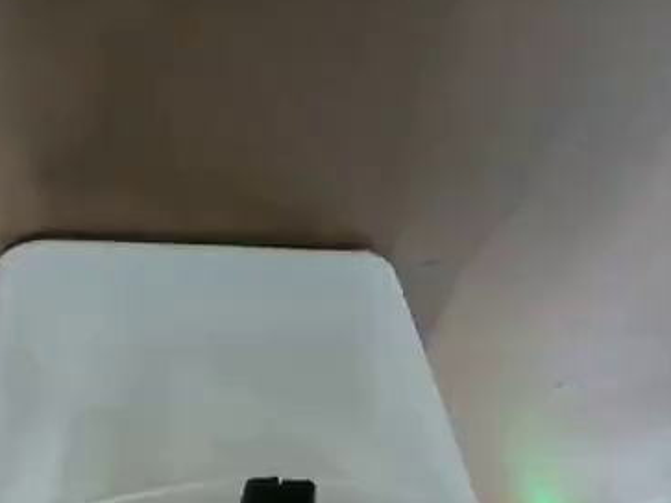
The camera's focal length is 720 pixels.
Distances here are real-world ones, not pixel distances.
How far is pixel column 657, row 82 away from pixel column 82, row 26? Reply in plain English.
I'd say 6 inches.

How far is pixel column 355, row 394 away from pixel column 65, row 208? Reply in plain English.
I'd say 4 inches.

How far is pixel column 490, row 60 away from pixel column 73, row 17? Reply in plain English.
I'd say 4 inches.

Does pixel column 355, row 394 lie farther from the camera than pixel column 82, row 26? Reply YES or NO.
YES

